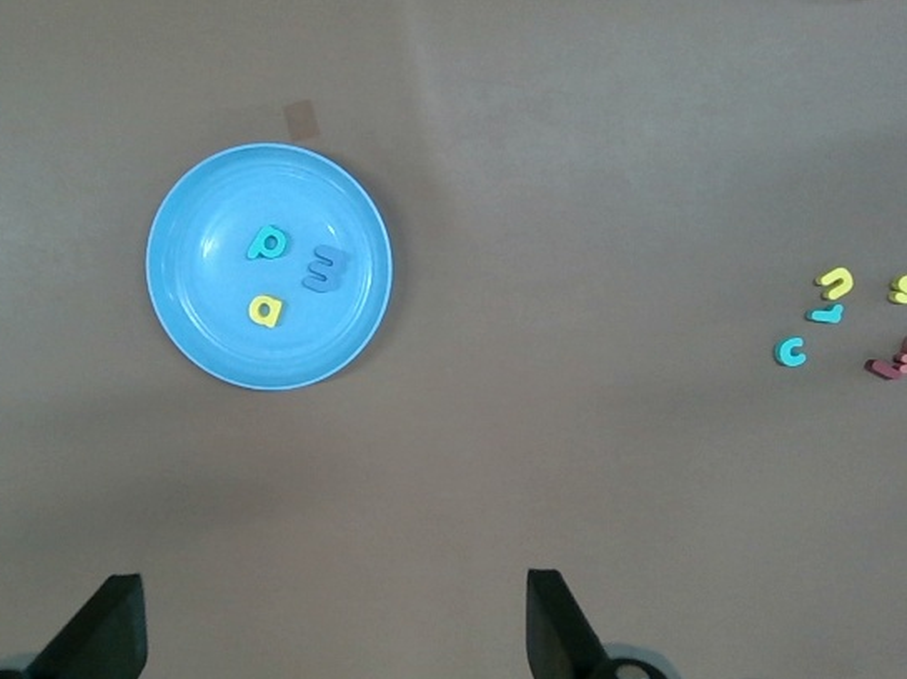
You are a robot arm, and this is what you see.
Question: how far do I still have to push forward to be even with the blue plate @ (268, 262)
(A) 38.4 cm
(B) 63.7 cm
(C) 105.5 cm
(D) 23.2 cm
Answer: (A) 38.4 cm

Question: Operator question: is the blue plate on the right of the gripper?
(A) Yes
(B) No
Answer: (B) No

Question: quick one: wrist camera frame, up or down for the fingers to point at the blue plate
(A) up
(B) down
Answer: (A) up

